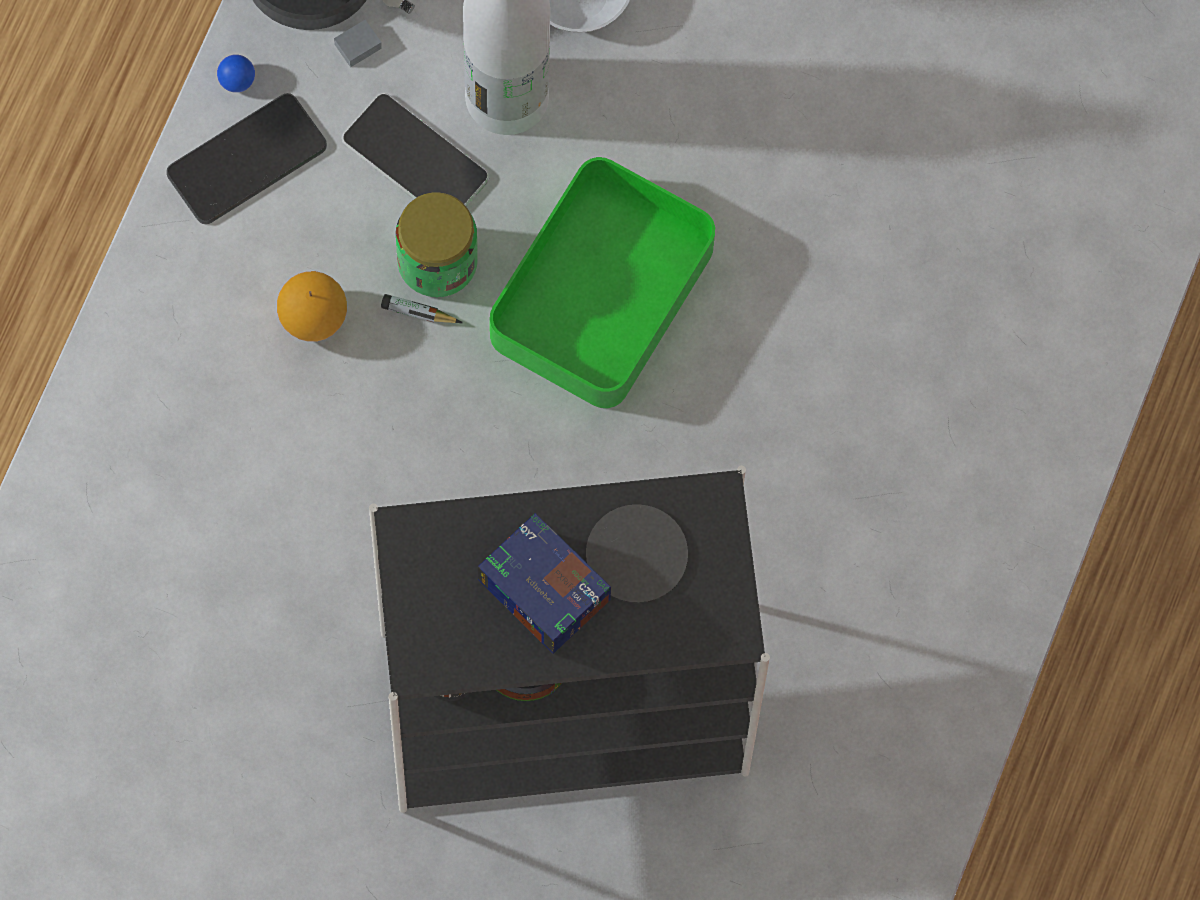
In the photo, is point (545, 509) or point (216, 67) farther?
point (216, 67)

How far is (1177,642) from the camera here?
19.654ft

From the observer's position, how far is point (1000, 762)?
5.064 metres

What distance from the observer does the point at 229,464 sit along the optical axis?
514.8 centimetres

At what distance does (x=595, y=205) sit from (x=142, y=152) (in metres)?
1.083

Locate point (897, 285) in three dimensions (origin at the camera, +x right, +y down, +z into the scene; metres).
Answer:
(0.309, -0.171, 5.219)

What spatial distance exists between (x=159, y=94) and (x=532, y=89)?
1.125 metres

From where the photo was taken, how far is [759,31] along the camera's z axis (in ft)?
17.402

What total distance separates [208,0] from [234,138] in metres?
1.008

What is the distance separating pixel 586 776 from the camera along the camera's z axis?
5.038m

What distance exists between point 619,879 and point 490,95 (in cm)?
81.7

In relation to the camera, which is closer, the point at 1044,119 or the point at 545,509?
the point at 545,509

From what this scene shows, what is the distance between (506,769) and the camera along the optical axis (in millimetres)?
5039

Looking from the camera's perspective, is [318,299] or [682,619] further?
[318,299]

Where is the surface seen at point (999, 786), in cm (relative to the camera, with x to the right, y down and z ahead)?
(47.1, 39.7, 593.3)

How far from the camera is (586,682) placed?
477.9 cm

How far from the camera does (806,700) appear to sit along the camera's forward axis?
508.1 cm
